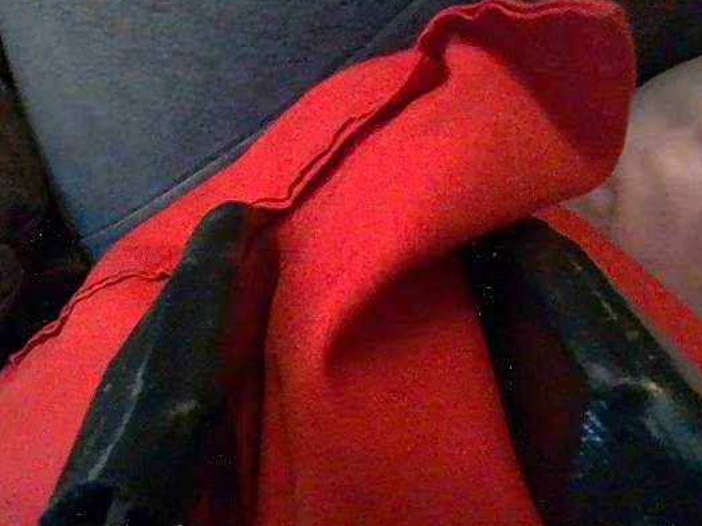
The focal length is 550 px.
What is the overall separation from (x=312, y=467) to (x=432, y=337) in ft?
0.078

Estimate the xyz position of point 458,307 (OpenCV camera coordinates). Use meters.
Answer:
(0.015, 0.006, 0.079)

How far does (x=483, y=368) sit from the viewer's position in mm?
76

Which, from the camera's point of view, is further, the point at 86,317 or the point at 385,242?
the point at 86,317

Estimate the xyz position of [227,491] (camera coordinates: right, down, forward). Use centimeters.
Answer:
(-1.4, 2.6, 6.2)

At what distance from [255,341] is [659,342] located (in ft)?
0.160

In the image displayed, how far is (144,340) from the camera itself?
0.209ft

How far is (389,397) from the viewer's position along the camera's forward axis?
7.3 centimetres

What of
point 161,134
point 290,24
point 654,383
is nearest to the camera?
point 654,383

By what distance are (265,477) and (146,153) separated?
13.4 cm

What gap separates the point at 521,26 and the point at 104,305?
0.106m

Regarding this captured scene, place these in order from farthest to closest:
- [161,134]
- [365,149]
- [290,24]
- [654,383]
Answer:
[161,134] > [290,24] > [365,149] > [654,383]

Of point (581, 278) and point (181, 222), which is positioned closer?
point (581, 278)

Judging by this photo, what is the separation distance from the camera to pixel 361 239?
0.254 feet

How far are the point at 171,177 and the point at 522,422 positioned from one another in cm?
13.8

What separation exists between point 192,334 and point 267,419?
1.7 centimetres

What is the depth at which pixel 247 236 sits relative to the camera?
0.265 feet

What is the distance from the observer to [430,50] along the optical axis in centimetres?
8.5

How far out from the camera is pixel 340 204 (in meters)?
0.085

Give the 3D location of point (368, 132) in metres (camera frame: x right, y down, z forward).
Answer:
(0.003, -0.022, 0.090)

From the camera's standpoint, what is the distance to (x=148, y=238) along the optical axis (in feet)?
0.467

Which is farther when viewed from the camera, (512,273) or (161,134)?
(161,134)

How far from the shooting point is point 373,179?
0.081m
